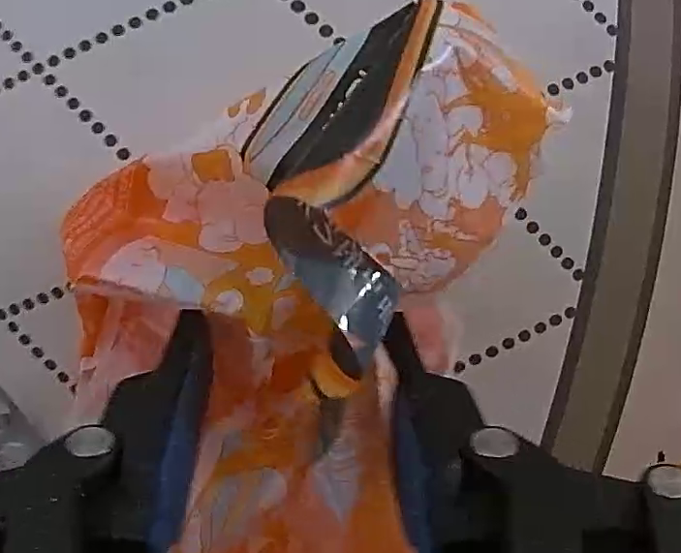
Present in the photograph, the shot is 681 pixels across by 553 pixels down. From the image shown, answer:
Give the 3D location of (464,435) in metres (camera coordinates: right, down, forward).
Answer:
(0.019, 0.024, 0.087)

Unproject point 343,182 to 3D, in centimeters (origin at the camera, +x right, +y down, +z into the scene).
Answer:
(0.0, -1.5, 9.3)

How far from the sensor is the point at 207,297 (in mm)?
103

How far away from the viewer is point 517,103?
0.101m

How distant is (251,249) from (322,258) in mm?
16

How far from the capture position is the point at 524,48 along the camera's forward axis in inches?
9.20

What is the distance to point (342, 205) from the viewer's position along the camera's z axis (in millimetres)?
94

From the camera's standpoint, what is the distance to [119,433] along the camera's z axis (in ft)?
0.266

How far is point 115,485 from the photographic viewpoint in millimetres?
74

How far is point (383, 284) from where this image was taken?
0.098 metres

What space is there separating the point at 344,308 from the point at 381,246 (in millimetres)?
12

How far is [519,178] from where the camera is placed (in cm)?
10.4

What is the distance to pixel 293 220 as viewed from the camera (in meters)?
0.098

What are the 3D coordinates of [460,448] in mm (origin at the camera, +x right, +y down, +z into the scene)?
(17, 25, 83)
